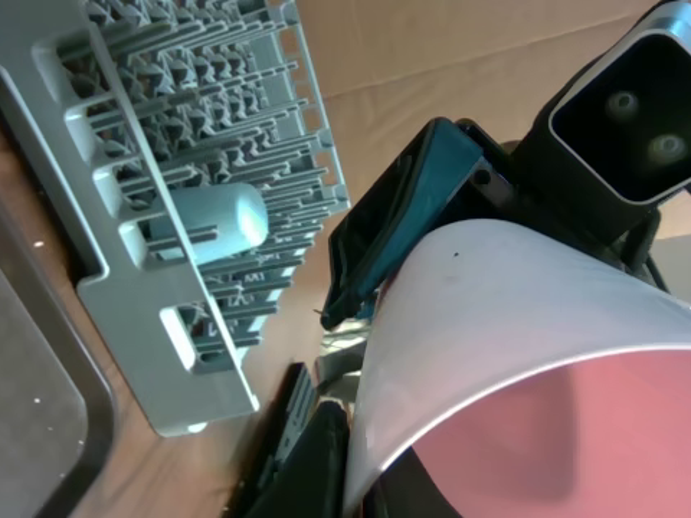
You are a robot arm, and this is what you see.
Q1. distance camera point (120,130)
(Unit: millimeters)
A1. approx. 302 mm

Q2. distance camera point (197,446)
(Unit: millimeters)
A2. approx. 459 mm

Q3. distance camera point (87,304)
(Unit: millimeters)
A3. approx. 353 mm

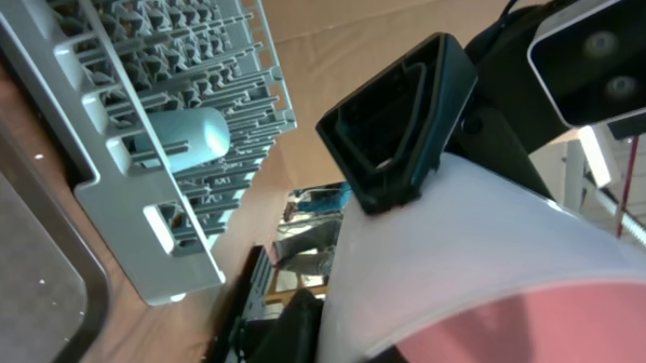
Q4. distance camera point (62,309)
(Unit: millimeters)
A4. approx. 295 mm

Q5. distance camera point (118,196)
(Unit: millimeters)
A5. approx. 327 mm

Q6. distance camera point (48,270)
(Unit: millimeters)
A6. approx. 289 mm

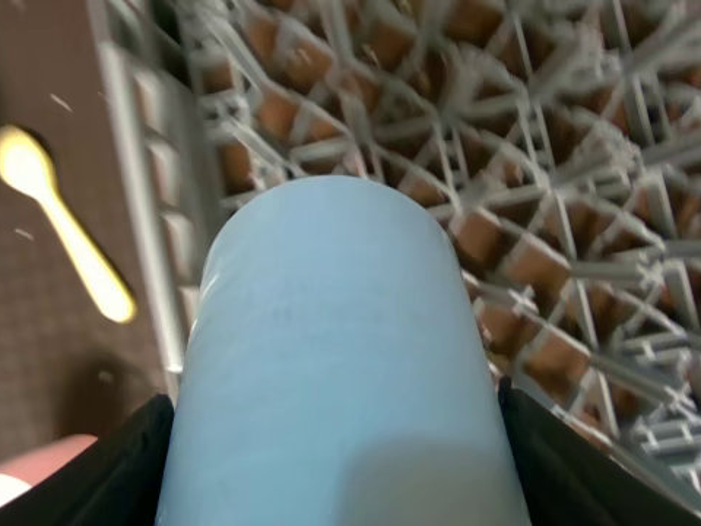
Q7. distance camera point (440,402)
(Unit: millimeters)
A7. approx. 76 mm

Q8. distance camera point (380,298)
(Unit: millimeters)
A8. approx. 85 mm

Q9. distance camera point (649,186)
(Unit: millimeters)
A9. approx. 278 mm

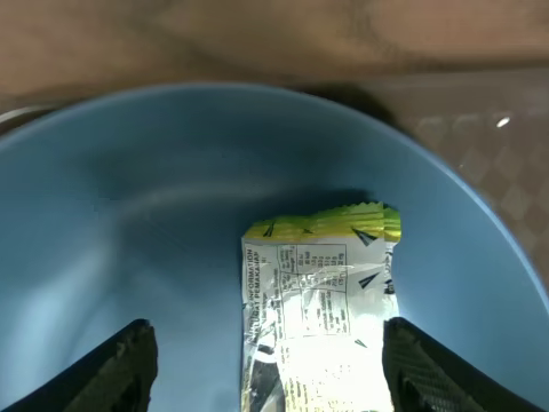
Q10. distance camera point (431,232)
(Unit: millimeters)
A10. approx. 121 mm

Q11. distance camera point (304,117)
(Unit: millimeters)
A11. approx. 107 mm

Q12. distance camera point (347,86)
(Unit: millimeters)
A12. approx. 154 mm

